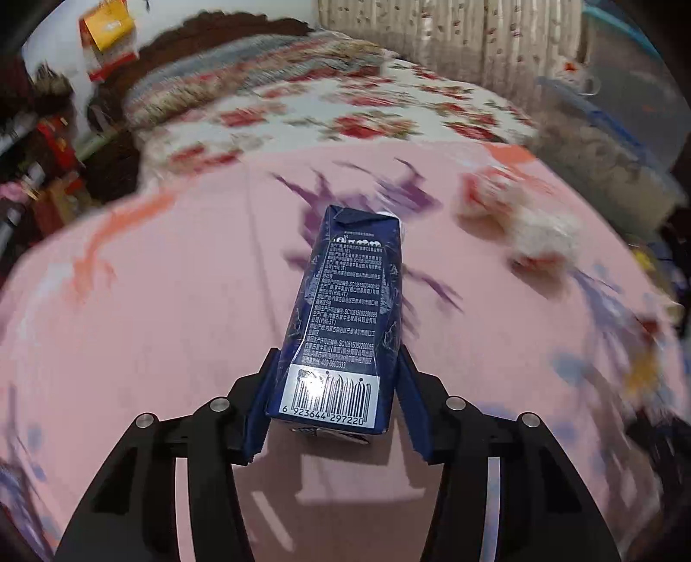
Is the surface at [478, 498] more remote from the camera than the dark blue drink carton near [345, 320]?
Answer:
No.
In the actual world, the dark blue drink carton near [345, 320] is how far from the pink sheet near [172, 302]?
Answer:
5.6 inches.
Range to the pink sheet near [172, 302]?
Answer:
6.7 inches.
